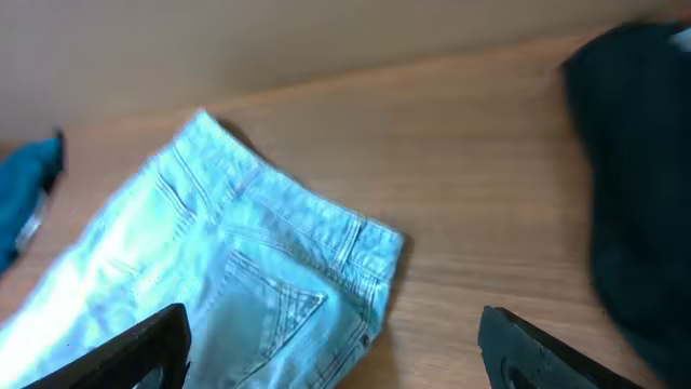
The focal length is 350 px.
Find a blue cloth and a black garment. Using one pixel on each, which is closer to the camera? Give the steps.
Blue cloth: pixel (214, 238), depth ≈ 37.1 cm
Black garment: pixel (627, 74), depth ≈ 21.0 cm
Compare the depths: 21.0 < 37.1
Closer to the camera: black garment
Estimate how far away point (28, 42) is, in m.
0.441
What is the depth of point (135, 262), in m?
0.424
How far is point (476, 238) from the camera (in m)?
0.279
